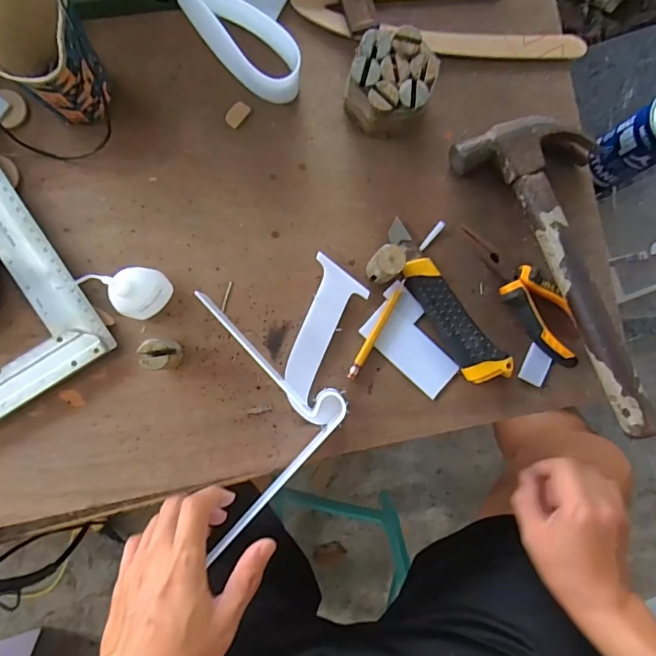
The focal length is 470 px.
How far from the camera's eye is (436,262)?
43.6cm

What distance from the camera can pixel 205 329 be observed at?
41.6 centimetres

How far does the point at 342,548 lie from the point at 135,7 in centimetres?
114.4

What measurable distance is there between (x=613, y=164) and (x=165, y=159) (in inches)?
20.07

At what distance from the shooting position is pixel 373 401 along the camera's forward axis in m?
0.425

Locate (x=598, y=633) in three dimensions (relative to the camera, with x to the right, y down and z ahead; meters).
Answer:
(0.227, 0.255, 0.393)

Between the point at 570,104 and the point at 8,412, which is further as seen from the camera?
the point at 570,104

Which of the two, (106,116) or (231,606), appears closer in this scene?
(231,606)

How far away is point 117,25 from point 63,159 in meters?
0.127

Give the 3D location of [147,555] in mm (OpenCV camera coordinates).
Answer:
(-130, 164, 338)

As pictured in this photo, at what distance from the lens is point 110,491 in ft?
1.322

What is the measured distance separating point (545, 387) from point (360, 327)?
18.2 cm

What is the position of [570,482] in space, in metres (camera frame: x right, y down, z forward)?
(0.218, 0.139, 0.422)

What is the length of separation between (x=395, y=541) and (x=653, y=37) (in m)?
0.934

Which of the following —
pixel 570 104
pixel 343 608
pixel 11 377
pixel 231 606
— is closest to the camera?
pixel 231 606

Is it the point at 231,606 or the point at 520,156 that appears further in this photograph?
the point at 520,156

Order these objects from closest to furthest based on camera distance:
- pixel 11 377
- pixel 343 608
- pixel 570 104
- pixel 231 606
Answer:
pixel 231 606 < pixel 11 377 < pixel 570 104 < pixel 343 608

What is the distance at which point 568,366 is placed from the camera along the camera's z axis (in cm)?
42.8

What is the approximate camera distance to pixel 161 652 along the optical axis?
0.981ft

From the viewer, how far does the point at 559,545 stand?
0.419 meters

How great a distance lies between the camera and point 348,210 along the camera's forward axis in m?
0.429

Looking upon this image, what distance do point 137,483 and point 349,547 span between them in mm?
900

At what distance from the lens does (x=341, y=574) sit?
1155mm
